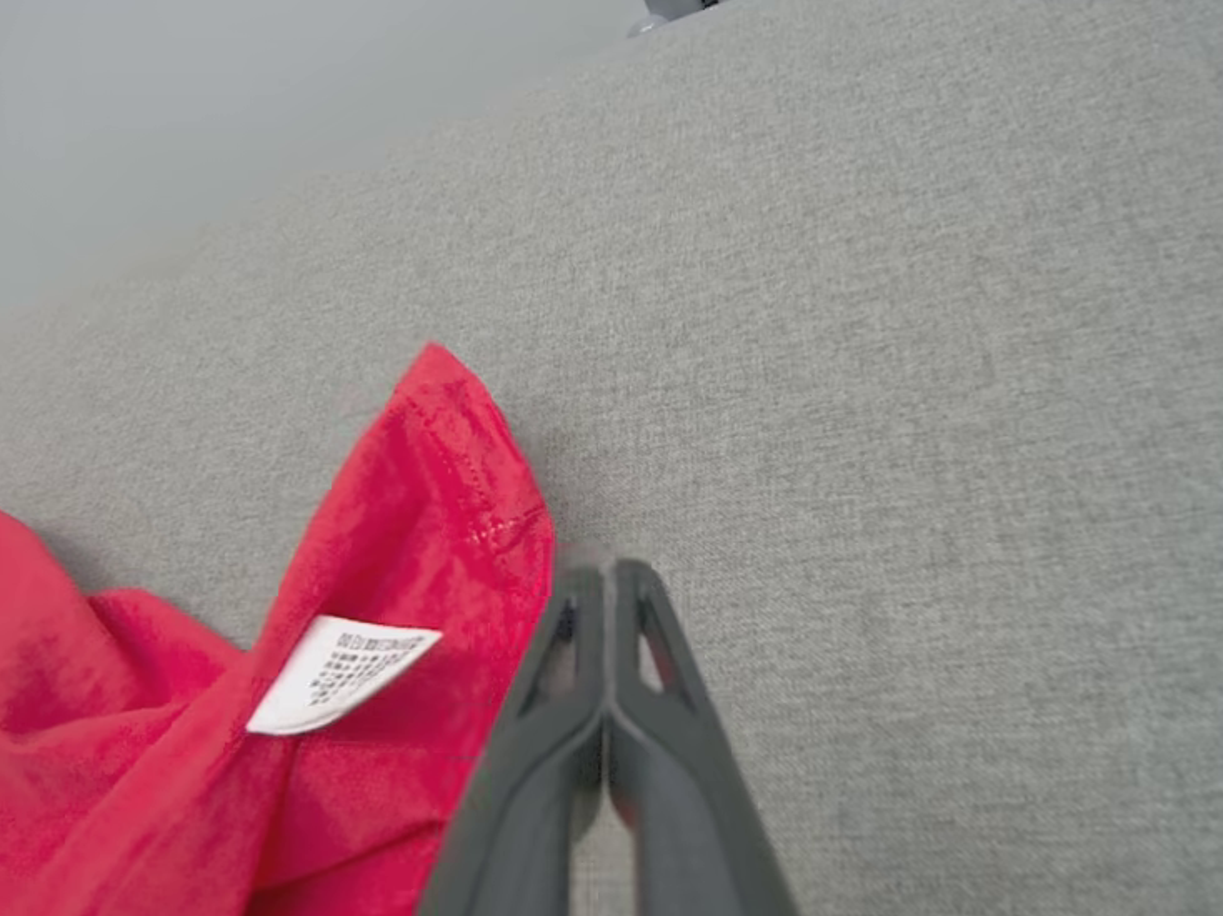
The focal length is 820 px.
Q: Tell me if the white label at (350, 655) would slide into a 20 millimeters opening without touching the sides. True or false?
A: false
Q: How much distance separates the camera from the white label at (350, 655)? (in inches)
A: 6 inches
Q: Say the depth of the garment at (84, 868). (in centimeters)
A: 16 centimeters
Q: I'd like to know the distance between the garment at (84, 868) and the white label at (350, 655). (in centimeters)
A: 7 centimeters
